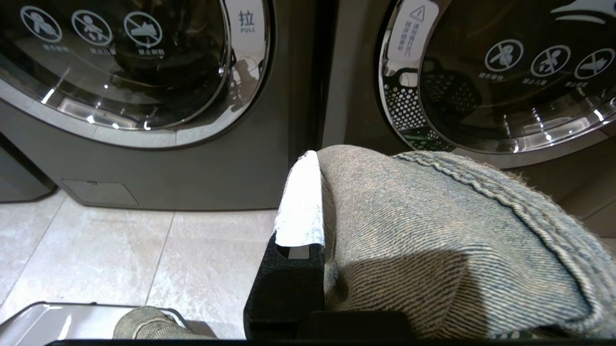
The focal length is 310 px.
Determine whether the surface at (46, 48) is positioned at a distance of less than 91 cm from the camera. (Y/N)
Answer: Y
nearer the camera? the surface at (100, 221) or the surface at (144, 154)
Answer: the surface at (144, 154)
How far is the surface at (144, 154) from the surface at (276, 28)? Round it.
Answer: 42 cm
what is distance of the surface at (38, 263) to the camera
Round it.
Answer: 81 cm
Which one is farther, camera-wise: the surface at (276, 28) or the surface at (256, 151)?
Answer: the surface at (256, 151)
